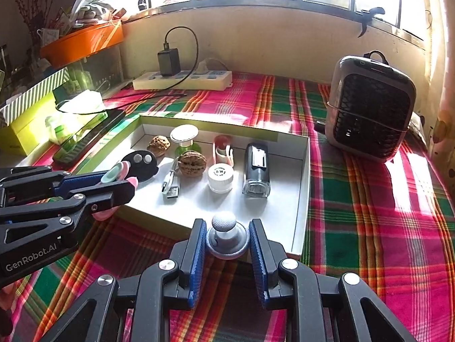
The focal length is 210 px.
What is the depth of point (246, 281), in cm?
14.9
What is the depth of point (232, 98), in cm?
39.1
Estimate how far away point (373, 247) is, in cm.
15.4
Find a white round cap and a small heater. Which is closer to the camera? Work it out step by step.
White round cap: pixel (186, 132), depth ≈ 24.3 cm
Small heater: pixel (371, 103), depth ≈ 19.2 cm
Compare the depths: 19.2 < 24.3
Answer: small heater
